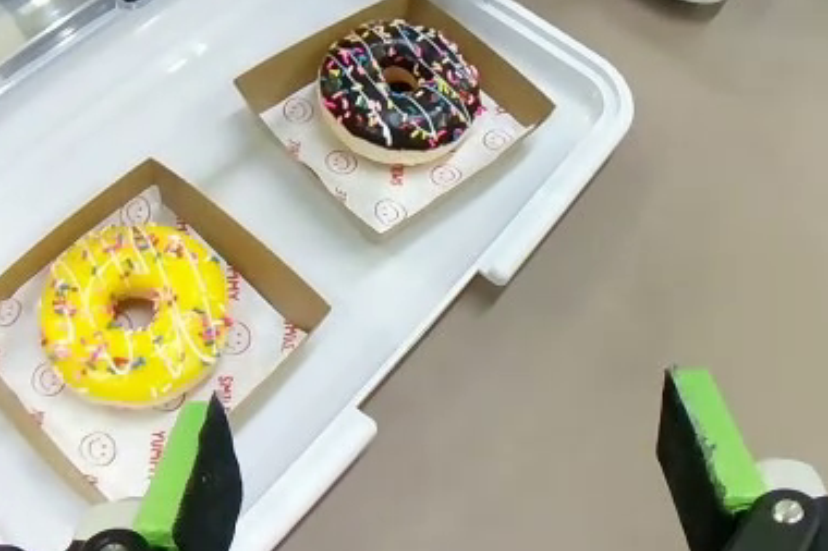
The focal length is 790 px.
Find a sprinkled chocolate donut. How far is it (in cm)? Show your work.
Pixel: (397, 88)
Endpoints: (321, 91), (478, 91)
Span in pixels = 478 - 321 = 157 px
Real span ≈ 9.0 cm
Distance from the camera = focal length * real span / span in pixels = 790 * 9.0 / 157 = 45.3 cm
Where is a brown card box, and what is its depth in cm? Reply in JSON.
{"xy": [242, 251], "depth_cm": 38.6}
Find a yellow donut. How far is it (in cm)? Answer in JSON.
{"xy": [116, 364], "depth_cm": 33.0}
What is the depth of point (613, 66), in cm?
54.0
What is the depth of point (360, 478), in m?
0.355
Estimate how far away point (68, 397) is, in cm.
34.3
